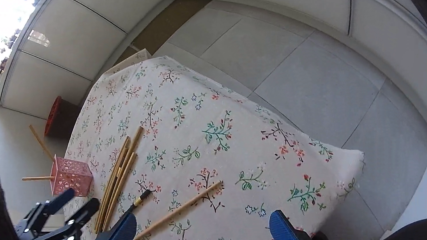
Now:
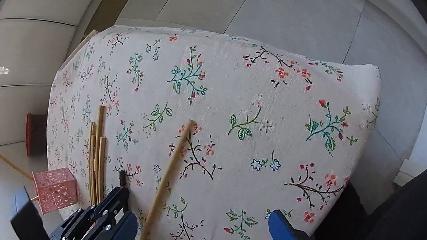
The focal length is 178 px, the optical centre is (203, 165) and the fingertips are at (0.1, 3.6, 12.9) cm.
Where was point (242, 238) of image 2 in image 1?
out of view
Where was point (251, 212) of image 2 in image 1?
out of view
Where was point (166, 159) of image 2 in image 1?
[185, 188]
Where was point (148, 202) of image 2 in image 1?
[158, 216]
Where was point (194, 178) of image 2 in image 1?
[202, 208]
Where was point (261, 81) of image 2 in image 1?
[268, 152]
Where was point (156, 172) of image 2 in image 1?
[173, 195]
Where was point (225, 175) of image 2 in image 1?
[225, 211]
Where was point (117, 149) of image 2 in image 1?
[145, 167]
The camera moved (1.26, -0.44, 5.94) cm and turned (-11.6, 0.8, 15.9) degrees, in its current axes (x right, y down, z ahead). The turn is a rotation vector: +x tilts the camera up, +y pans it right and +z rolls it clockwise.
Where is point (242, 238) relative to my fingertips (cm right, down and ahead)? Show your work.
Match in image 1: out of view, so can't triangulate
Depth ≈ 15.8 cm
Right of the camera ≈ 3.7 cm
Down from the camera ≈ 7.0 cm
Offset = (right, down, depth) - fingertips = (3.7, 7.0, 15.8) - (0.1, 3.6, 12.9) = (3.6, 3.4, 2.9) cm
Is that point where the fingertips would close? no
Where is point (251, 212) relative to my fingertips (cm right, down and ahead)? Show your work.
Match in image 1: out of view, so can't triangulate
Depth ≈ 15.0 cm
Right of the camera ≈ 4.2 cm
Down from the camera ≈ 4.1 cm
Offset = (right, down, depth) - fingertips = (4.2, 4.1, 15.0) - (0.1, 3.6, 12.9) = (4.1, 0.5, 2.1) cm
Is that point where the fingertips would close? no
